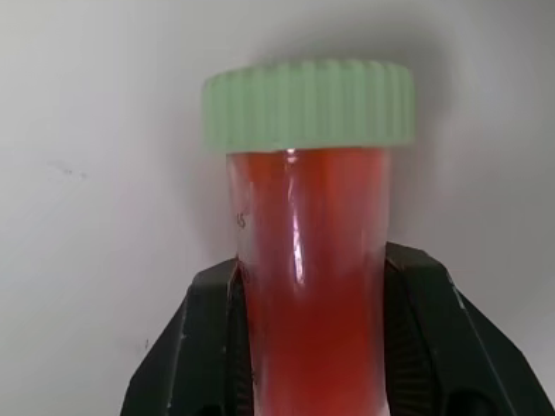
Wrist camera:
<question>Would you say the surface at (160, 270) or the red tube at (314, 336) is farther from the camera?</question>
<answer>I'd go with the surface at (160, 270).</answer>
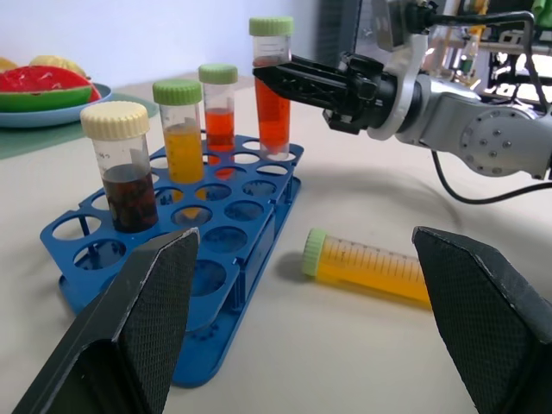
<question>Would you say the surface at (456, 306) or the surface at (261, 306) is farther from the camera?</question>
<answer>I'd go with the surface at (261, 306).</answer>
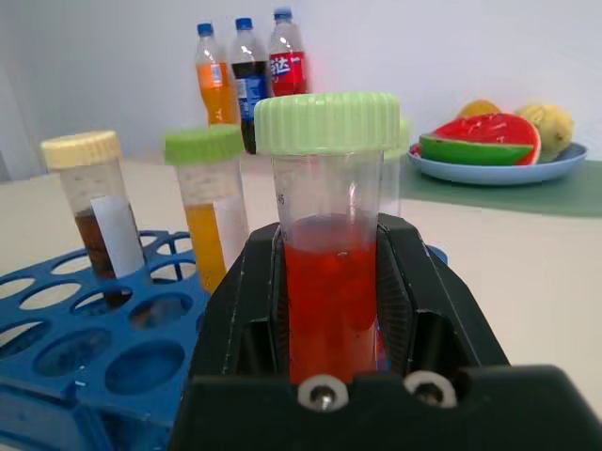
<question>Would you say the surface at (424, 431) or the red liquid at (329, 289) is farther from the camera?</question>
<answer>I'd go with the red liquid at (329, 289).</answer>
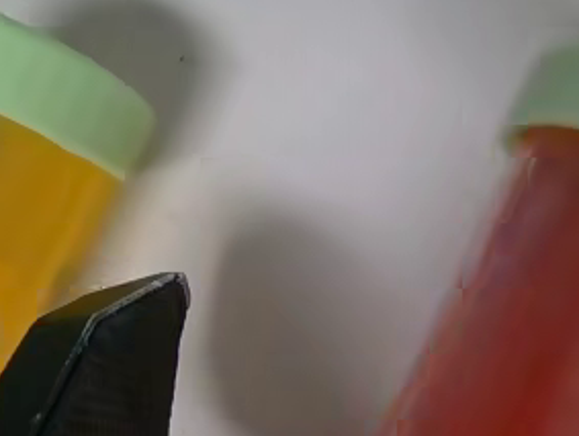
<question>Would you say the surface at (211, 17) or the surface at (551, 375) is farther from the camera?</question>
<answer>I'd go with the surface at (211, 17).</answer>
